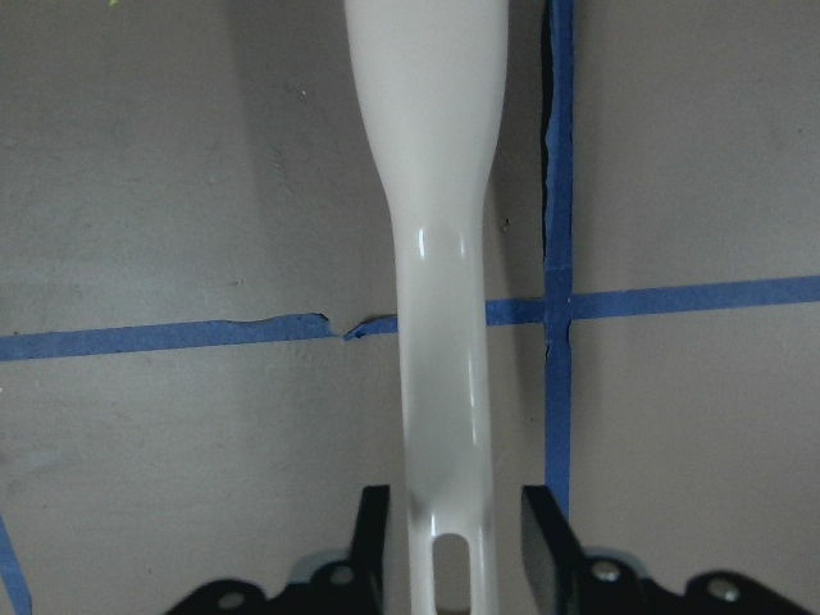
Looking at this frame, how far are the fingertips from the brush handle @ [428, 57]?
The brush handle @ [428, 57] sits 12 centimetres from the gripper's fingertips.

